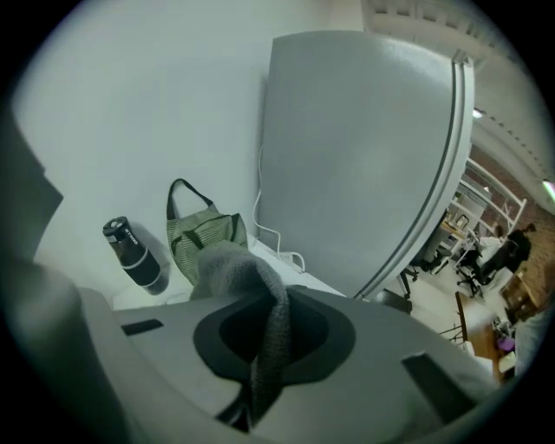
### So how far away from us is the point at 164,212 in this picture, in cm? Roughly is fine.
33 centimeters

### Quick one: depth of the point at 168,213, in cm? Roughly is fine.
34 centimeters

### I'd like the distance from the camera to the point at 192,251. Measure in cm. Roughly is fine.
27 centimeters

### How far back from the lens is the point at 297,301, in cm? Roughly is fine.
8 centimeters

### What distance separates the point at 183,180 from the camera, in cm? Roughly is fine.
35 centimeters

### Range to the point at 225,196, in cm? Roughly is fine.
50 centimeters

